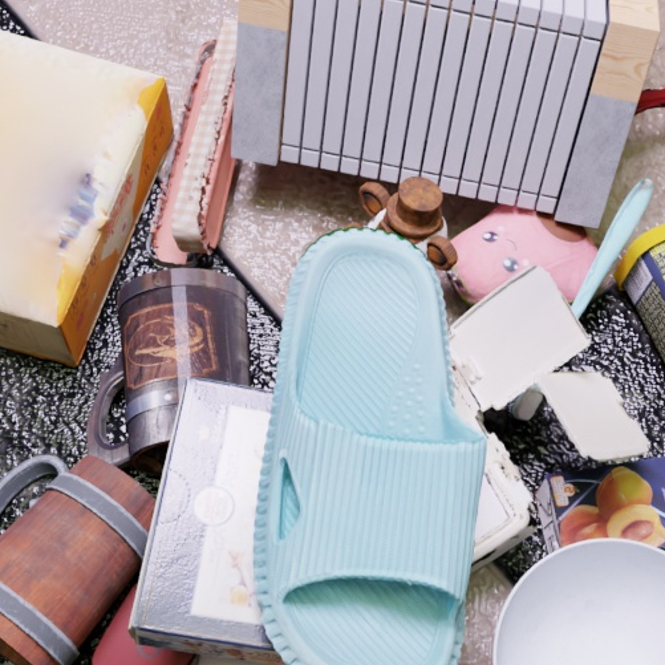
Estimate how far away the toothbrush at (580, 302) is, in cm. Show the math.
Edges: (649, 180), (517, 419)
Actual size across the view: about 18.0 cm
Apparent size = sqrt((649 - 517)^2 + (419 - 180)^2) = 273 px
Focal length: about 1220 px
Depth = focal length * actual size / apparent size = 1220 * 18.0 / 273 = 80.4 cm
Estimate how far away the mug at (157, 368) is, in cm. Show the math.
Edges: (160, 269), (159, 471)
Actual size across the view: about 12.5 cm
Apparent size = sqrt((160 - 159)^2 + (471 - 269)^2) = 202 px
Depth = focal length * actual size / apparent size = 1220 * 12.5 / 202 = 75.5 cm
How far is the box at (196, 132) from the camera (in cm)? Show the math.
Edges: (234, 20), (168, 264)
Actual size across the view: about 17.2 cm
Apparent size = sqrt((234 - 168)^2 + (264 - 20)^2) = 253 px
Depth = focal length * actual size / apparent size = 1220 * 17.2 / 253 = 82.9 cm
